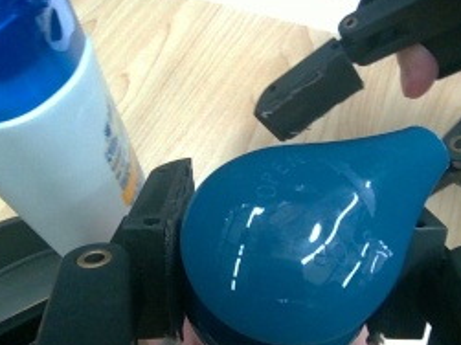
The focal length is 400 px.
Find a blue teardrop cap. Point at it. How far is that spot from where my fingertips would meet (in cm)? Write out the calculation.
Where the fingertips would meet: pixel (263, 206), depth: about 11.4 cm
Blue teardrop cap: pixel (303, 211), depth: about 6.9 cm
Forward = object depth - fingertip depth = 6.9 - 11.4 = -4.5 cm
Right of the fingertips: about 0.3 cm
Down from the fingertips: about -0.2 cm
Distance = sqrt(forward^2 + right^2 + down^2) = sqrt((-4.5)^2 + 0.3^2 + (-0.2)^2) = 4.5 cm
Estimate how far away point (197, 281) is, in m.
0.069
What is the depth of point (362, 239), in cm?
6.9
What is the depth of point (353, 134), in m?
0.257
